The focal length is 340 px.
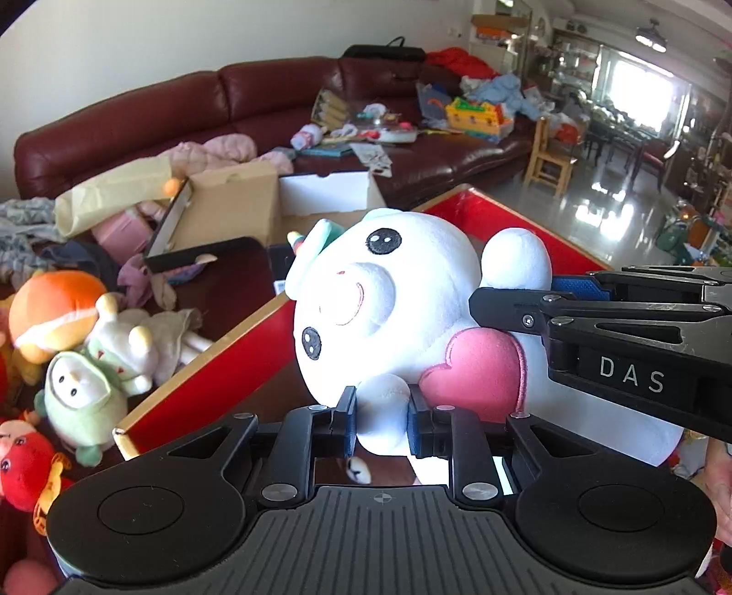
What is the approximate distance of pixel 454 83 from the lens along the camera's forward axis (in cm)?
204.3

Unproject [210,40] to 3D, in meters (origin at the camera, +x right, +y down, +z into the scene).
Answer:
(-0.725, -1.137, 0.966)

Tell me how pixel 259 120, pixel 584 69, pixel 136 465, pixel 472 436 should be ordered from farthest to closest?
pixel 584 69
pixel 259 120
pixel 472 436
pixel 136 465

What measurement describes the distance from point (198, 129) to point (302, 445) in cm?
137.2

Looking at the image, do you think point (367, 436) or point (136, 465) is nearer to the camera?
point (136, 465)

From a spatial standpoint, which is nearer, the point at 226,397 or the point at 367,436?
the point at 367,436

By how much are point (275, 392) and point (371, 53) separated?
2.021 meters

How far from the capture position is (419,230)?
181 mm

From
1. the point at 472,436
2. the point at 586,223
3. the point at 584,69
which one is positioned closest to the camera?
the point at 472,436

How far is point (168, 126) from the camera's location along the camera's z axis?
3.018 ft

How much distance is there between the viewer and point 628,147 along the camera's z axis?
10.577ft

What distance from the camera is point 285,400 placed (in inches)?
11.19

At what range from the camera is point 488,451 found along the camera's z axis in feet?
0.240

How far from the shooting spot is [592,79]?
338.9 centimetres

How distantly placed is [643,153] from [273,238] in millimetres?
4803

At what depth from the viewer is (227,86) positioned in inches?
41.38

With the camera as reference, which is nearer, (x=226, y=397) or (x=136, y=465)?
(x=136, y=465)

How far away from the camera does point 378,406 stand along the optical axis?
0.121m

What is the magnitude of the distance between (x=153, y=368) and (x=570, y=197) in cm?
288.4

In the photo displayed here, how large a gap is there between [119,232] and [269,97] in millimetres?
960

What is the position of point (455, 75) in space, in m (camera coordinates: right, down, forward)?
(0.548, -1.723, 2.057)

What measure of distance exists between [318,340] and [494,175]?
2053 mm

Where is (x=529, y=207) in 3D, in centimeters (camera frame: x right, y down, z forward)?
(99.5, -68.2, 208.1)
